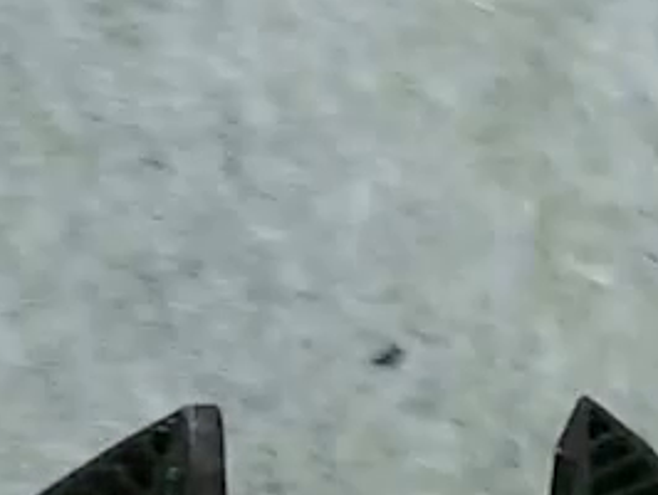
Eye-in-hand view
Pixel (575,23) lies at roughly 21.6cm from the camera.
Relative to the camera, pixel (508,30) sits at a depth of 21.4cm.
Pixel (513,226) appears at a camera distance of 21.1cm.
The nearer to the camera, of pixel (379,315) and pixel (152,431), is pixel (152,431).
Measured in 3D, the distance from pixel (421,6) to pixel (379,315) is 5.9cm.
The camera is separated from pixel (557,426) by 21.0cm.
